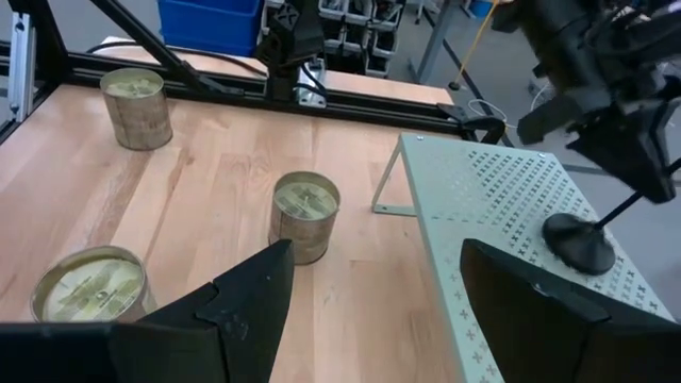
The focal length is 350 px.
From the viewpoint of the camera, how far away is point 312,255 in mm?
413

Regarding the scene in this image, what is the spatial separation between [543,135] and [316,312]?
28.2cm

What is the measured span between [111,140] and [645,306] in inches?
26.08

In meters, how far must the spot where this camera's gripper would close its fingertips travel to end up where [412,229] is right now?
0.400

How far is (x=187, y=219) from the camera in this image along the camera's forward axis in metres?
0.433

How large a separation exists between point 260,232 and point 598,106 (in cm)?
36.7

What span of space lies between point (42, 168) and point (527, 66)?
3.915 m

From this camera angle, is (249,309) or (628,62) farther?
(628,62)

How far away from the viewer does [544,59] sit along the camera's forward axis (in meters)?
0.298

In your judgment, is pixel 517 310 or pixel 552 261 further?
pixel 552 261

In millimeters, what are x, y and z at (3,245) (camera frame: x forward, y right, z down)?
(365, -362, 55)

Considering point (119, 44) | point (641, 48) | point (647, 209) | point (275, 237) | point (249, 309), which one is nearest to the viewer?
point (249, 309)

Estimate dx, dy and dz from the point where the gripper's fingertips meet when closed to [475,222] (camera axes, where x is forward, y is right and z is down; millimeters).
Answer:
(227, 120, 10)

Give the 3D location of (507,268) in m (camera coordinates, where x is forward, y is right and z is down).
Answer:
(0.082, 0.039, 0.018)

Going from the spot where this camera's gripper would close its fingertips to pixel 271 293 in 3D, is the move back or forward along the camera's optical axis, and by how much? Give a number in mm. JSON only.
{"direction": "back", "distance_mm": 26}

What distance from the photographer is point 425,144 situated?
1.346 ft

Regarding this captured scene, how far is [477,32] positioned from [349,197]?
154.12 inches

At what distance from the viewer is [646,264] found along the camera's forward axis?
1.810 m

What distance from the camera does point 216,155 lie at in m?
0.519

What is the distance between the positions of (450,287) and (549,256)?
11.9 centimetres

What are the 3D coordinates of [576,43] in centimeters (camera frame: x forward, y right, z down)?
(27.6, 19.0, -12.2)

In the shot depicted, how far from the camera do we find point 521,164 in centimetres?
42.3

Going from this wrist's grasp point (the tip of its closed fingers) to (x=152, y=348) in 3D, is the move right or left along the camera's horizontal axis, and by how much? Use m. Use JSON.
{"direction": "left", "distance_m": 0.034}

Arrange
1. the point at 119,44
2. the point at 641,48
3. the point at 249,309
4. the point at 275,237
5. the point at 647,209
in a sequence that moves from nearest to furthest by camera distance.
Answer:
1. the point at 249,309
2. the point at 641,48
3. the point at 275,237
4. the point at 119,44
5. the point at 647,209

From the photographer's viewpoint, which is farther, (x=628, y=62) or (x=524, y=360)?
(x=628, y=62)

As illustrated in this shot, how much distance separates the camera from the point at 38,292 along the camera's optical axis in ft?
0.860

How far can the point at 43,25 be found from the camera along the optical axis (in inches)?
19.79
